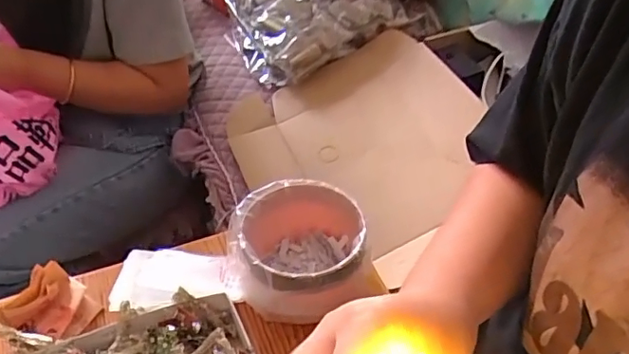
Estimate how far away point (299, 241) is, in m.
0.467
